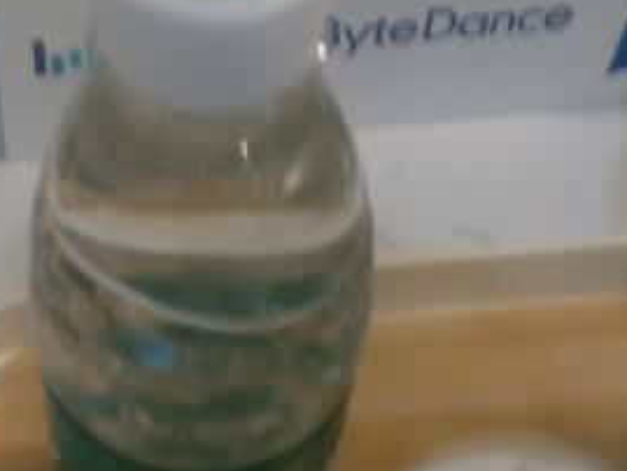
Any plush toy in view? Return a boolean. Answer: false
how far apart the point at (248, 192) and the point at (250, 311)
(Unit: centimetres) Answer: Estimated: 2.1 centimetres.
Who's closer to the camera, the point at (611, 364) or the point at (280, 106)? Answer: Going with the point at (280, 106).
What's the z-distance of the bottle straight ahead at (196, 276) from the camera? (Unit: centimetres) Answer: Estimated at 20.9 centimetres.
